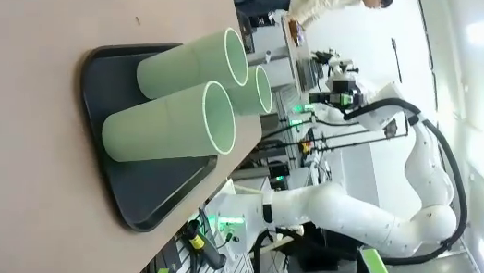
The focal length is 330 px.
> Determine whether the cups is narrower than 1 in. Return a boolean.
False
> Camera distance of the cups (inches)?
14.0 in.
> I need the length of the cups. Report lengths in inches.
6.6 in.
